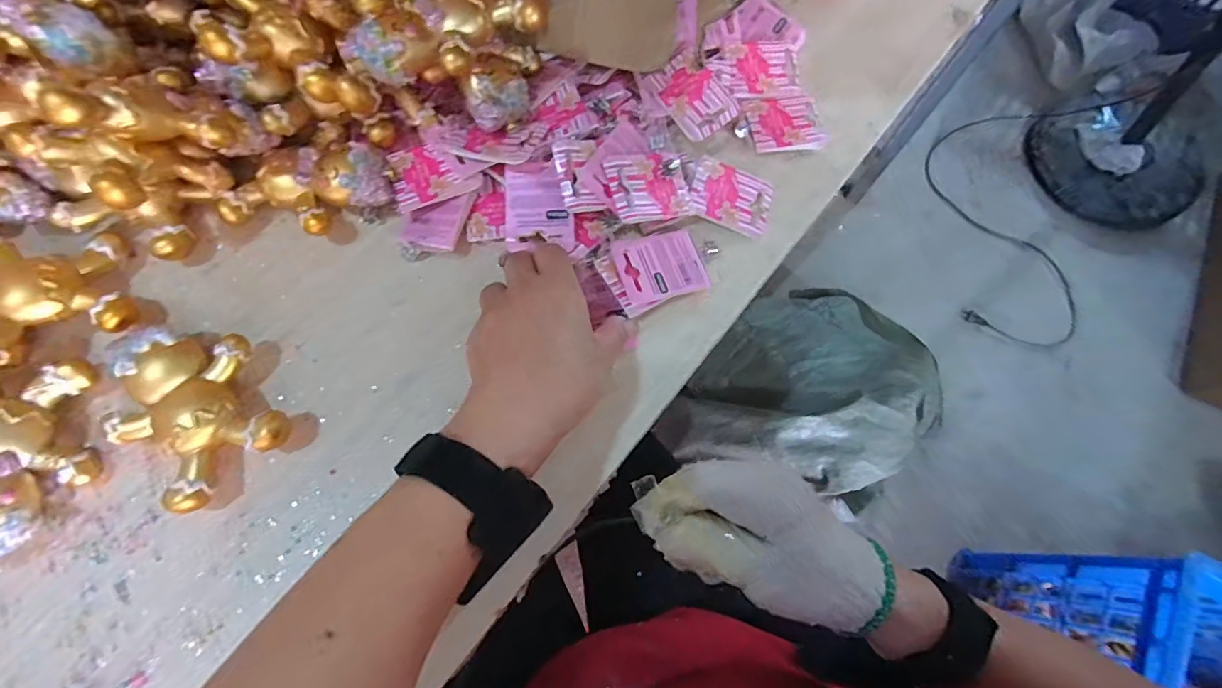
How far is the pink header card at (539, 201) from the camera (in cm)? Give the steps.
Opposite edges: (522, 164), (522, 248)
Real span ≈ 5.6 cm
Span in the image = 248 - 164 = 84 px
Focal length ≈ 540 px
Distance = focal length · real span / span in the image = 540 · 5.6 / 84 = 36.0 cm
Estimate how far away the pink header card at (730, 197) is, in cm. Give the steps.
Opposite edges: (687, 178), (769, 211)
Real span ≈ 6.4 cm
Span in the image = √((769 - 687)² + (211 - 178)²) = 88 px
Distance = focal length · real span / span in the image = 540 · 6.4 / 88 = 39.3 cm
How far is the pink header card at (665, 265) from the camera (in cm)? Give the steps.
Opposite edges: (617, 279), (698, 251)
Real span ≈ 5.8 cm
Span in the image = √((698 - 617)² + (279 - 251)²) = 86 px
Distance = focal length · real span / span in the image = 540 · 5.8 / 86 = 36.4 cm
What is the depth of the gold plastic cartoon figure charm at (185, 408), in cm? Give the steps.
Opposite edges: (106, 351), (213, 488)
Real span ≈ 10.2 cm
Span in the image = √((213 - 106)² + (488 - 351)²) = 174 px
Distance = focal length · real span / span in the image = 540 · 10.2 / 174 = 31.7 cm
